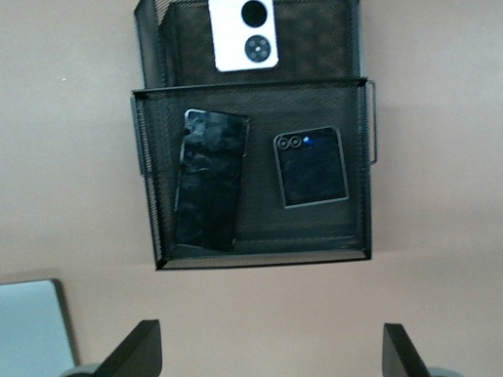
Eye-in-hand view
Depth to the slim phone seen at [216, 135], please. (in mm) 419 millimetres, roughly.
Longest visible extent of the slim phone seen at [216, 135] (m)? Roughly 0.156 metres.
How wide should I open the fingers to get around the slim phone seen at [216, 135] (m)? Close to 0.071 metres.
